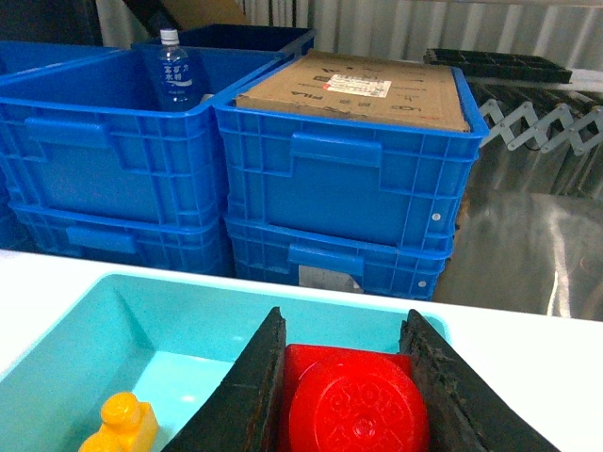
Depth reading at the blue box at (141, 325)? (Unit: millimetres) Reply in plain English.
The blue box at (141, 325) sits 387 mm from the camera.

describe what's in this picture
a dark gripper is at a red object over a teal tray with a yellow-orange item in it, on a white surface with stacked blue bins behind.

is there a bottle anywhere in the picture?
yes, there's one in the background on the left.

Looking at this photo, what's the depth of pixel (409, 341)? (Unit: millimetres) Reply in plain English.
Relative to the camera, pixel (409, 341) sits at a depth of 87 mm.

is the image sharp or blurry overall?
fairly sharp

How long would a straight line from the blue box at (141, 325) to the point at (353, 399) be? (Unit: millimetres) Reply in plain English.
The Euclidean distance from the blue box at (141, 325) to the point at (353, 399) measures 370 mm.

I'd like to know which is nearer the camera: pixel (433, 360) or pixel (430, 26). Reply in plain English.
Of the two, pixel (433, 360) and pixel (430, 26), the one nearest the camera is pixel (433, 360).

